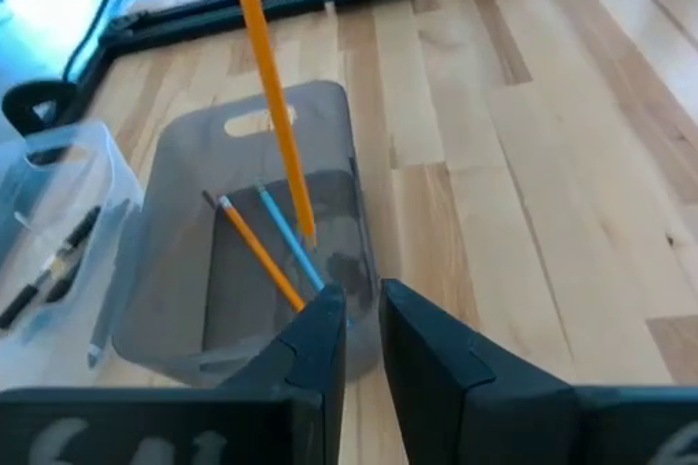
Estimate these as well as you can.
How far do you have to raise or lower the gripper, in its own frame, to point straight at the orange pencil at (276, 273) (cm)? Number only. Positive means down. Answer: 8.8
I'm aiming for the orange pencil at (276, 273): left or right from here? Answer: left
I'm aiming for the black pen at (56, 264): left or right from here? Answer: left
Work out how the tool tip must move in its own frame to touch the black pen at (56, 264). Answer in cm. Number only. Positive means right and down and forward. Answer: [-23.2, 10.5, 24.2]
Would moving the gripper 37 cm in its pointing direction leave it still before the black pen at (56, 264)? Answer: no
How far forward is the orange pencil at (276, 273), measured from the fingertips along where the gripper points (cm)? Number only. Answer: 19.2
